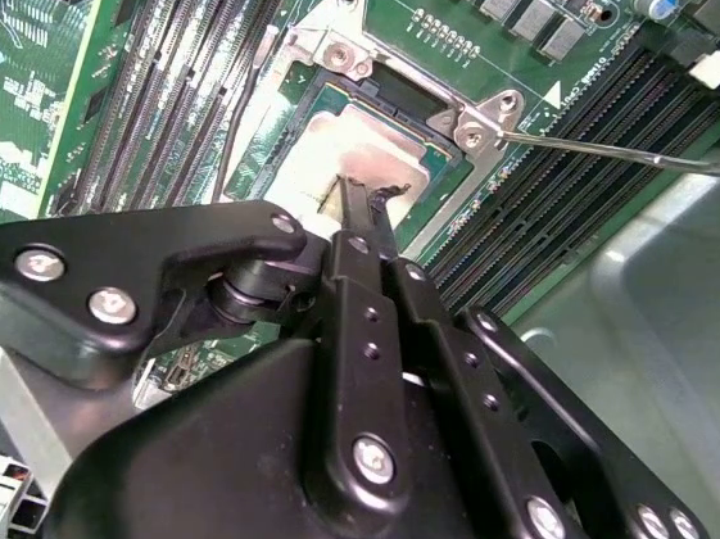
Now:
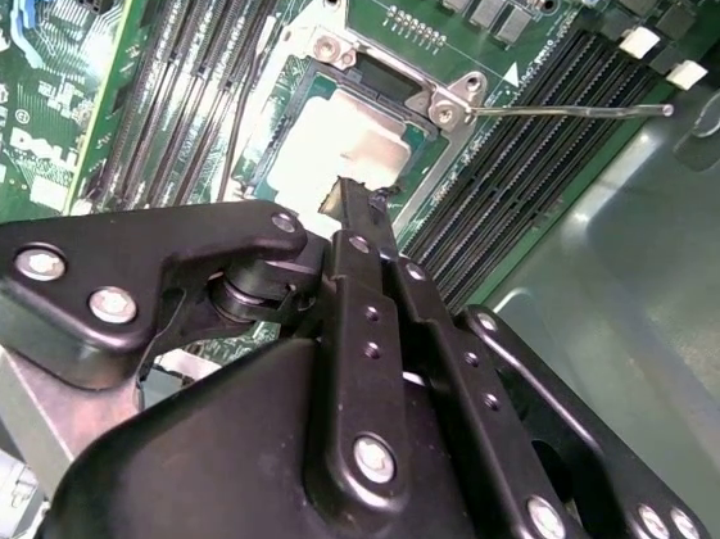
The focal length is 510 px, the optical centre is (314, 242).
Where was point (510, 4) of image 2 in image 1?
[559, 13]
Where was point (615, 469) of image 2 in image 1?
on the gripper
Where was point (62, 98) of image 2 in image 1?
[31, 97]
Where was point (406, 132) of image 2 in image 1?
[425, 156]
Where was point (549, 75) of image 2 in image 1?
[599, 98]
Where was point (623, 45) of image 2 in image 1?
[693, 71]
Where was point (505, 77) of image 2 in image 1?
[545, 97]
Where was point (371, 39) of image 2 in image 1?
[392, 46]
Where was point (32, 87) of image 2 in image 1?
out of view
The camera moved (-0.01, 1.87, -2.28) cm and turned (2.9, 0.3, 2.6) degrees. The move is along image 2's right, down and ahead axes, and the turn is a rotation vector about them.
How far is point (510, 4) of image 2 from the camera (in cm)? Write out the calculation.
Same point in image 1: (559, 13)
Lens distortion: small
Without the rotation = (559, 13) rotated by (-2.9, -0.3, -2.6) degrees = (541, 33)
Shift in x = 541 − 510 = 31 px
Pixels from centre = 541 − 314 = 227 px
Depth = (focal length × move right − pixels from centre × move ahead) / shift = (510 × (-0.01) − 227 × (-2.28)) / 31 = (-5.1 − (-517.56)) / 31 = 512.46 / 31 = 16.5 cm
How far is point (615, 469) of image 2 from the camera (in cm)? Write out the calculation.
Same point in image 1: it moves with the camera, so can't triangulate
Estimated depth ≈ 8.8 cm
